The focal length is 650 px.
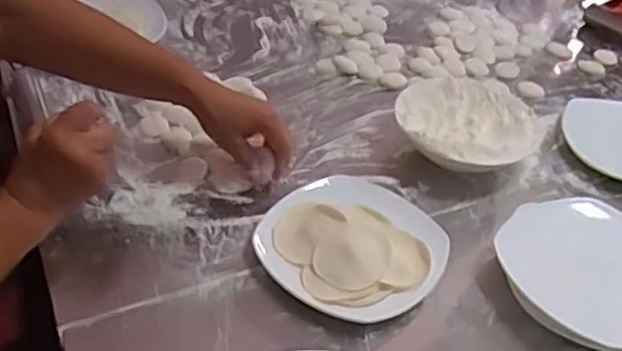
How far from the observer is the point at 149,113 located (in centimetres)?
80.5

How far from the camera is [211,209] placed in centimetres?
69.4

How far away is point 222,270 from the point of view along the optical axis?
2.085ft

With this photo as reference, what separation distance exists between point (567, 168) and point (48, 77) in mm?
668

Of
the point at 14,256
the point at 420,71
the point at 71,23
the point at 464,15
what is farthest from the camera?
the point at 464,15

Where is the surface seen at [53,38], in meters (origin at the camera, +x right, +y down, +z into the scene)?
(-0.261, -0.139, 0.654)

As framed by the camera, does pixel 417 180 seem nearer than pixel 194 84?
No

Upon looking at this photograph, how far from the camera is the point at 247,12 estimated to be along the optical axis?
3.494ft

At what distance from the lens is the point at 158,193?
2.300ft

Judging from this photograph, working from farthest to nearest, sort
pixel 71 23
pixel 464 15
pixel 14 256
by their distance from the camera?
pixel 464 15 → pixel 71 23 → pixel 14 256

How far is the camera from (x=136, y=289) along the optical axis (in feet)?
1.984

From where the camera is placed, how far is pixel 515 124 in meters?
0.787

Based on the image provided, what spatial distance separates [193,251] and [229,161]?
0.433 feet

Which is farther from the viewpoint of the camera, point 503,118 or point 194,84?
point 503,118

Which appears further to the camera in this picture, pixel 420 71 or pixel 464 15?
pixel 464 15

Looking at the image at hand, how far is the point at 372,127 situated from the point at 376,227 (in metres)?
0.211

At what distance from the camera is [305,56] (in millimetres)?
951

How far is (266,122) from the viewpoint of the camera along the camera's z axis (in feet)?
2.240

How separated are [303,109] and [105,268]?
1.103 feet

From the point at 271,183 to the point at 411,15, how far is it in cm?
49.7

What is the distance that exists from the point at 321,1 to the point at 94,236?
606mm

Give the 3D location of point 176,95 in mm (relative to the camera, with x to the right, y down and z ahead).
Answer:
(-141, -85, 681)

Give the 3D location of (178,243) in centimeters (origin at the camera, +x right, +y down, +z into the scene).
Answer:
(-13.4, 6.9, 65.5)
